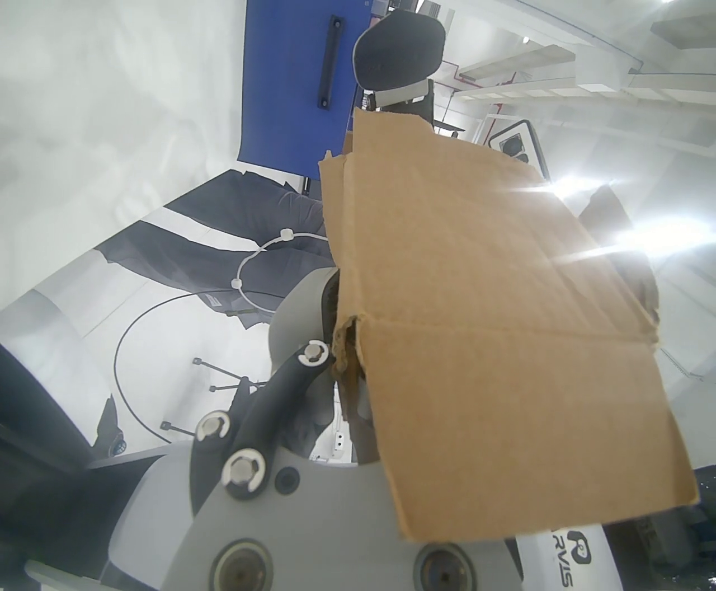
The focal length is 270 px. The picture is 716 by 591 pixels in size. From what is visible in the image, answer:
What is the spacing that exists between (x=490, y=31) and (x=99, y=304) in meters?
8.438

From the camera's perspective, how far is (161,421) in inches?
65.51

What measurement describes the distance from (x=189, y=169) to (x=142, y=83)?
118mm

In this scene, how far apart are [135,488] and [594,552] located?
1.882 ft

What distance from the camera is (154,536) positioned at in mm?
291

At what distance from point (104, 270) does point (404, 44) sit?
1304 mm

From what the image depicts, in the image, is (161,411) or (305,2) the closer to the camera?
(305,2)

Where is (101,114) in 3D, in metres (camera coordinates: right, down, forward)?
(-0.199, -0.146, 0.199)

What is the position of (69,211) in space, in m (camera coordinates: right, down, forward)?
(-0.217, -0.065, 0.194)

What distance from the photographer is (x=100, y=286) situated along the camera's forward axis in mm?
1004

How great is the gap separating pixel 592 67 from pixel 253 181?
7.361 m

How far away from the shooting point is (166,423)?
1704 millimetres

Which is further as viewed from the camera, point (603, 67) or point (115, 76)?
point (603, 67)

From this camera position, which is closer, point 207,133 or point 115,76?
point 115,76

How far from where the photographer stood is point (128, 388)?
1.344m

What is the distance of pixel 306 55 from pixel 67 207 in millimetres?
450

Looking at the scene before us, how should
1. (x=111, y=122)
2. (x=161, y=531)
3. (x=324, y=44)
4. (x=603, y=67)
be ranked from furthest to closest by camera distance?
(x=603, y=67)
(x=324, y=44)
(x=161, y=531)
(x=111, y=122)

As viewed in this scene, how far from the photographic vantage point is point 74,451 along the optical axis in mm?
541

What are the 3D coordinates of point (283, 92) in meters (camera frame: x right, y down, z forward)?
(-0.117, -0.367, 0.472)

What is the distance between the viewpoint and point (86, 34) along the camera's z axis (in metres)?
0.162

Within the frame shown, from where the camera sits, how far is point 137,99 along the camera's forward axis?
231mm

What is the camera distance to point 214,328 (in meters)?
2.300

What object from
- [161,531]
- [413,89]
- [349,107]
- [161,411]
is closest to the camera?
[413,89]
